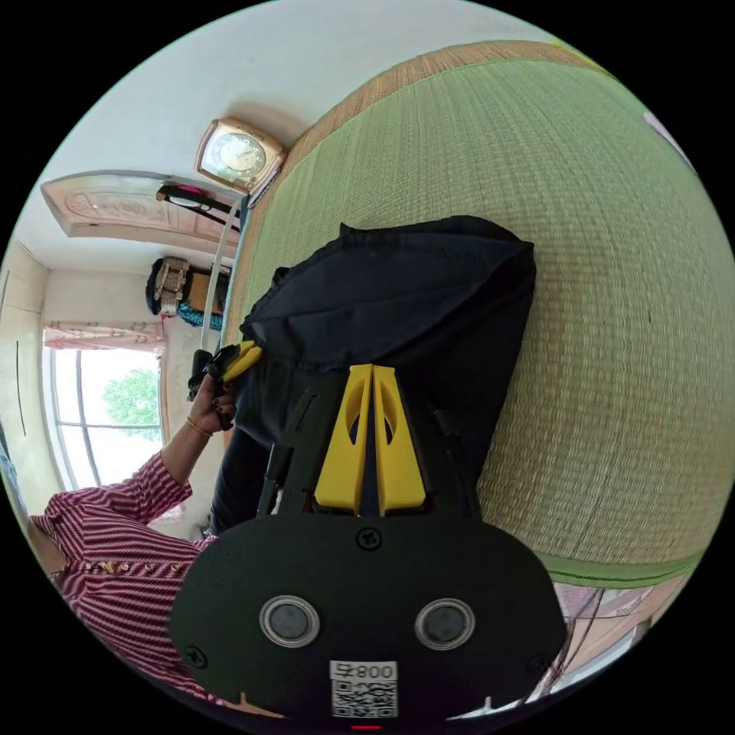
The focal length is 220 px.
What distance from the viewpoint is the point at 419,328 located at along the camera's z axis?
0.649ft

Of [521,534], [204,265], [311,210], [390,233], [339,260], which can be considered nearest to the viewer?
[521,534]

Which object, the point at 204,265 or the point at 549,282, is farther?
the point at 204,265

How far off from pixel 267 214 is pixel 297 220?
0.367m

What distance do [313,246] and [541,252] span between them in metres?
0.410

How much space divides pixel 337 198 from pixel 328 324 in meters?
0.291

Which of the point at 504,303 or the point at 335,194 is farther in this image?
the point at 335,194

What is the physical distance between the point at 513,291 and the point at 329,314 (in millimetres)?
237

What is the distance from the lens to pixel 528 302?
14.3 centimetres

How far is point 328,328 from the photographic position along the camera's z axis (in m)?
0.305

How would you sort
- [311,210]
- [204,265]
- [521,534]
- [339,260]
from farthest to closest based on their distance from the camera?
[204,265], [311,210], [339,260], [521,534]

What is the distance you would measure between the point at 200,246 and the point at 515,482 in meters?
2.594

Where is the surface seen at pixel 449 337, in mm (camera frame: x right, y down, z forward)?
(67, -32, 180)

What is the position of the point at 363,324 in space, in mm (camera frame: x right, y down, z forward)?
(-11, -61, 258)

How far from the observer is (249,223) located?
857 millimetres

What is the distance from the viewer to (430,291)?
19.7 cm

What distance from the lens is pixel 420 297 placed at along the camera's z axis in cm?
20.3

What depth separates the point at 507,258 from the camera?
0.471 ft

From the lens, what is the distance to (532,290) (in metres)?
0.141

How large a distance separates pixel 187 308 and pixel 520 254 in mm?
2788

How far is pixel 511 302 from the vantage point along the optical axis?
0.149 metres

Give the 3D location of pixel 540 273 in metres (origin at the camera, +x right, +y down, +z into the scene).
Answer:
(0.149, -0.089, 0.145)

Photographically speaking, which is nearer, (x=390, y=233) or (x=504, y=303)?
(x=504, y=303)
